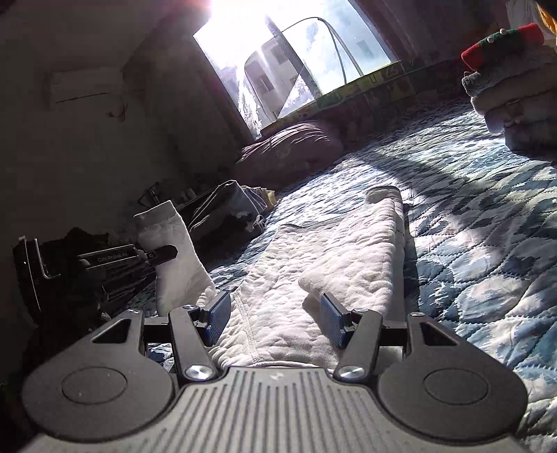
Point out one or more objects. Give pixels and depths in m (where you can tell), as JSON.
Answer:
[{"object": "window", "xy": [296, 59]}, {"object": "raised sleeve", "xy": [181, 282], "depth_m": 0.274}, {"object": "white sweatshirt", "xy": [313, 279], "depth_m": 0.251}]

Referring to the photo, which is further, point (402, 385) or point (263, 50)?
point (263, 50)

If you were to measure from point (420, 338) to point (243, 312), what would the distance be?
0.270 meters

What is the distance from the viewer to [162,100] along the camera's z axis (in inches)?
83.80

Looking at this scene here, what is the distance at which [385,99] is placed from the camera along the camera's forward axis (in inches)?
58.40

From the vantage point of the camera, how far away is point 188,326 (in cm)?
7.9

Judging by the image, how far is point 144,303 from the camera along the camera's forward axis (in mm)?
638

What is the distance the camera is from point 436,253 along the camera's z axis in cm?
22.8

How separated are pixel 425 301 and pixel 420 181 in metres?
0.318

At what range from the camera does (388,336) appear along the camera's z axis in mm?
81

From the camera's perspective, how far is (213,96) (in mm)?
1963

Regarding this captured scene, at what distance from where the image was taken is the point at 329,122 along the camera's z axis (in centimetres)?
169.1

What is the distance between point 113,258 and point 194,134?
228.1cm

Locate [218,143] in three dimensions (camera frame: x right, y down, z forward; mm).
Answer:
(-499, -814, 2159)

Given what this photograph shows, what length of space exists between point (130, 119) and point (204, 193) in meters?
1.210

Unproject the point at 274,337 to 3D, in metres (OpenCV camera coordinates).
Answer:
(0.000, 0.096, 0.231)

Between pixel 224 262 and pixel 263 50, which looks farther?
pixel 263 50

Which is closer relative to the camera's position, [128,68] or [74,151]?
[74,151]
